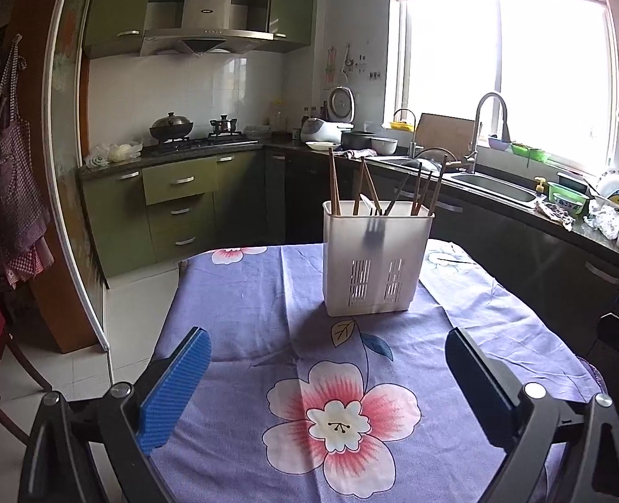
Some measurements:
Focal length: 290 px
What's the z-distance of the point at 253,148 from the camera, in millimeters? It's roughly 1863 millimeters from the lens.
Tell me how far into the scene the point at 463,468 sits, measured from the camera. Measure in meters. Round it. Maybe 0.19 meters.
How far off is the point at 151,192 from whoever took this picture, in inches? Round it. About 58 inches.
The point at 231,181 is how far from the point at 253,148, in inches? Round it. Best guess: 11 inches.
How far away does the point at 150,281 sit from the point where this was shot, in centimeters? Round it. Its depth is about 173 centimeters.
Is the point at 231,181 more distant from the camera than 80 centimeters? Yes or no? yes
